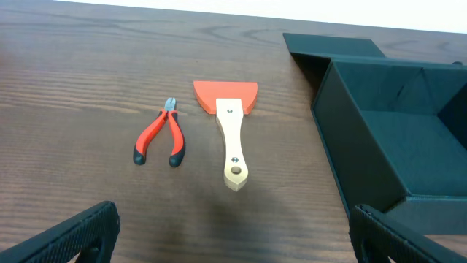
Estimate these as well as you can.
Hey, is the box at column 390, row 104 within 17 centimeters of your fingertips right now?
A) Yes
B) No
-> B
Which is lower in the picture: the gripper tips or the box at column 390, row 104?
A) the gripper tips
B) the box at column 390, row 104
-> A
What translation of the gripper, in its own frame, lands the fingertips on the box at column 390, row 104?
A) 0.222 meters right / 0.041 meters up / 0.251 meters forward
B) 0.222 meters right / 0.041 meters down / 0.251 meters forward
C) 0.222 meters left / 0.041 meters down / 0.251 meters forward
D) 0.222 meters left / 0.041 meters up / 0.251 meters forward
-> B
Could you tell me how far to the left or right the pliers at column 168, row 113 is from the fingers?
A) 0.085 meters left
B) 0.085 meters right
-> A
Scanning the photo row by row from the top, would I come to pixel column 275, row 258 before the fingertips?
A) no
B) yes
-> A
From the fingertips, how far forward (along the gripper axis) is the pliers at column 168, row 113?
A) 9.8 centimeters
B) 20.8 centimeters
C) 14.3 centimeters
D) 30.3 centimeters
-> B
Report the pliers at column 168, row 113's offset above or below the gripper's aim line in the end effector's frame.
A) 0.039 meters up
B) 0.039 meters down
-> B
